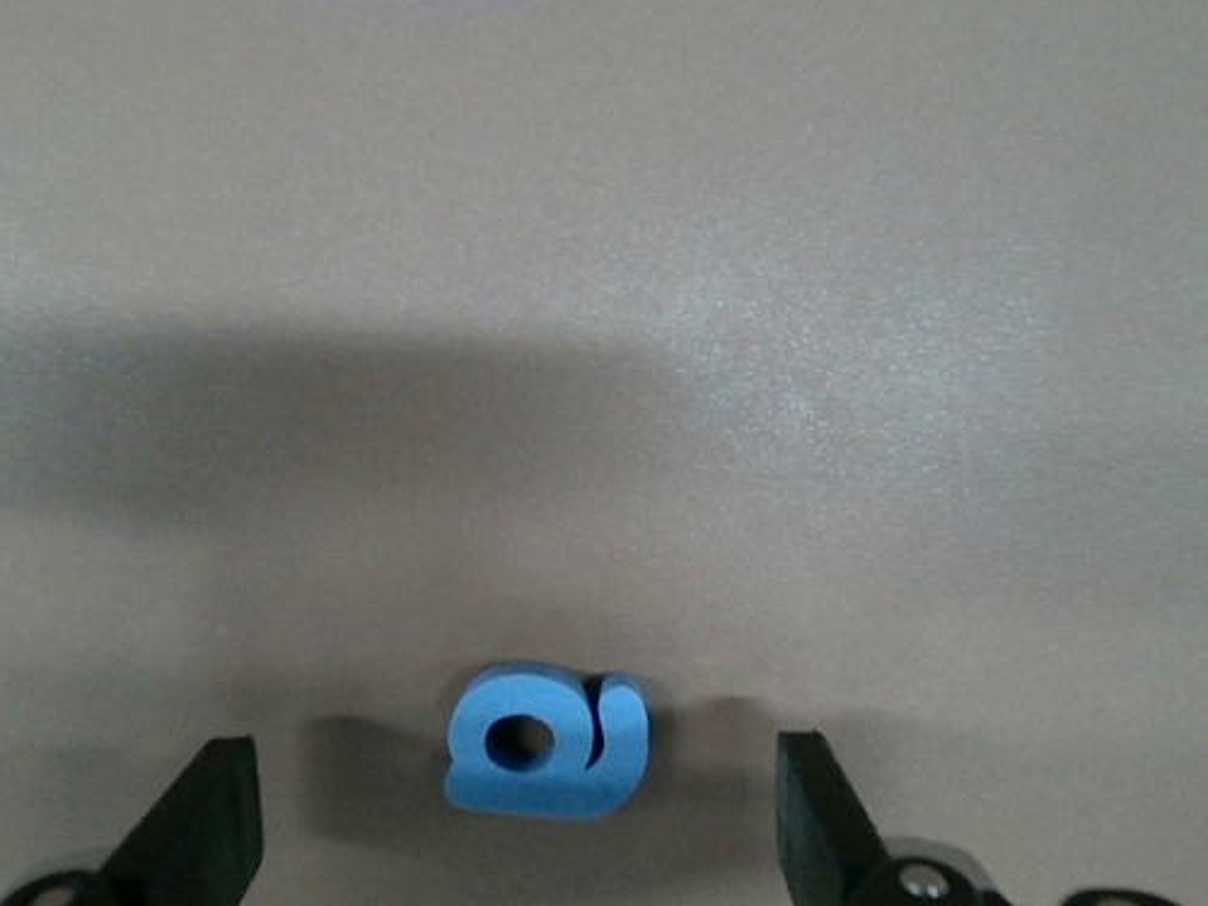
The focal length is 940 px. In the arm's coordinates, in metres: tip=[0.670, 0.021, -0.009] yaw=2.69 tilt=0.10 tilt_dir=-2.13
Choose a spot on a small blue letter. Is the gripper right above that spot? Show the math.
Small blue letter: at (583, 774)
Going straight down, the gripper lands at: (518, 754)
Offset right in the image ≈ 0.011 m
Offset up in the image ≈ 0.001 m
Image right, in the arm's axes = (cos(yaw), sin(yaw)) = (cos(2.69), sin(2.69)) = (-0.900, 0.436)
Image up, in the arm's axes = (-sin(yaw), cos(yaw)) = (-0.436, -0.900)
Move = offset right × image right + offset up × image up = 0.011 × (-0.900, 0.436) + 0.001 × (-0.436, -0.900) = (-0.010, 0.004) m
New position = tip + move = (0.670, 0.021) + (-0.010, 0.004) = (0.660, 0.025) m
Distance to move = √((-0.010)² + 0.004²) = 0.011 m
Lined up (within 0.02 m)? 0.011 < 0.02, so yes
